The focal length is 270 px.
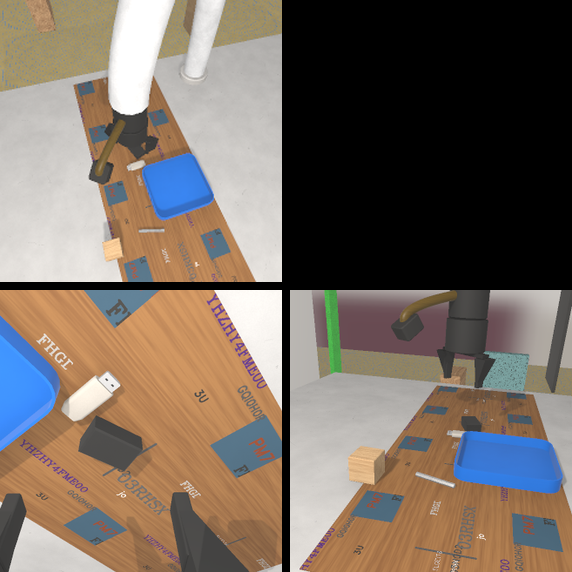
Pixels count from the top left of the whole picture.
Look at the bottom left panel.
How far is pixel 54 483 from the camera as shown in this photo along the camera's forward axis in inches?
9.96

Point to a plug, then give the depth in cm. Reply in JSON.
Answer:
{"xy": [90, 396], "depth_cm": 19.1}

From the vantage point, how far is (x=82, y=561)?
34.2 centimetres

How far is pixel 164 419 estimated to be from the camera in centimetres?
21.8

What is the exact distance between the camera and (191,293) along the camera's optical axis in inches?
6.42

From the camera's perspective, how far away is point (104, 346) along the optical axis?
17.7 centimetres

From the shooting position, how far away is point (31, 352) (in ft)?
0.551

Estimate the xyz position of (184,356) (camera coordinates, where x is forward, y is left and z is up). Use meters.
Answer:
(0.187, -0.029, 0.051)

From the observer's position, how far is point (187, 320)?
17.3cm

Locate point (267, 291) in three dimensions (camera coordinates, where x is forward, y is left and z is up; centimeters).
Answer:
(16.8, -7.6, 8.5)

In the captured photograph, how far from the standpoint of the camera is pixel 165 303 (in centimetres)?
16.5

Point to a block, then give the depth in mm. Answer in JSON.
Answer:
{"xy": [110, 443], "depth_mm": 204}

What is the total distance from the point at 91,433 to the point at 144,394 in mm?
50
